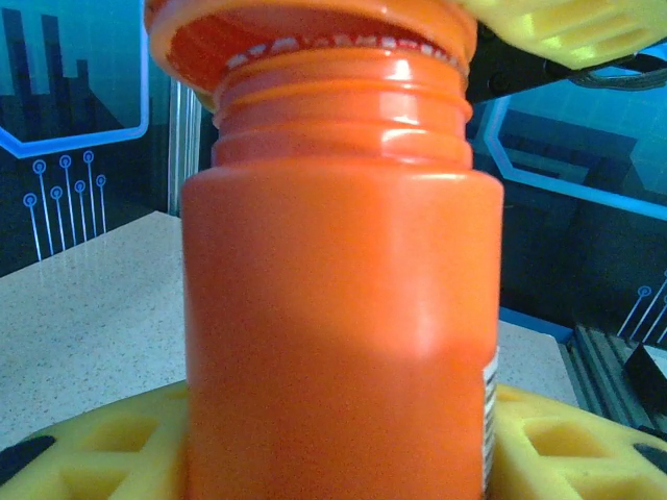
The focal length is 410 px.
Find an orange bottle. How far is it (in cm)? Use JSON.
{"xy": [341, 224], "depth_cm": 4.5}
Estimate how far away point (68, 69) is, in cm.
49.6
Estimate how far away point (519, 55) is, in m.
0.109
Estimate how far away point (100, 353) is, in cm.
41.2
